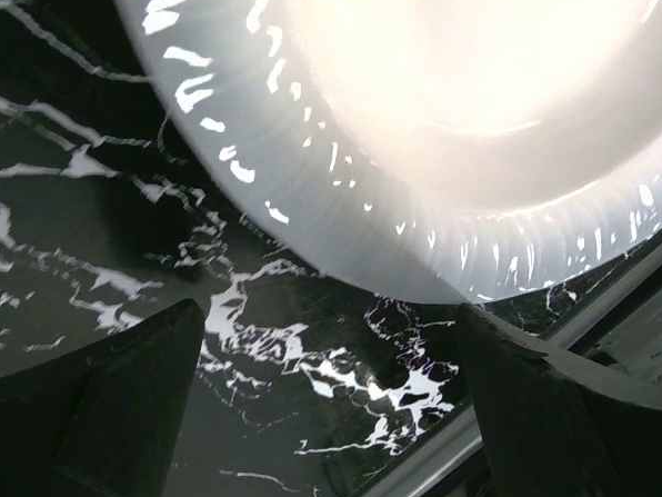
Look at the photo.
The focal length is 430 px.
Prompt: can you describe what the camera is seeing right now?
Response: a shiny, pale round dish with a ridged rim fills the upper right, resting on a black surface with white marble-like veins. two dark gripper fingers poke in from the bottom corners, and a metallic edge runs along the lower right.

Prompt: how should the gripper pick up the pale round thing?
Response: gently pinch it by the rim

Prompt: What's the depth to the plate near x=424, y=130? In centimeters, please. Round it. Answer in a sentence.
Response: As far as I can tell, the plate near x=424, y=130 is 14 cm from the camera.

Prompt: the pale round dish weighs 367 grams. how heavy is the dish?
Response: 367 grams

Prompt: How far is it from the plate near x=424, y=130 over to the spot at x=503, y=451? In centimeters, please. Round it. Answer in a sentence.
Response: From the plate near x=424, y=130 to the spot at x=503, y=451 it is 10 cm.

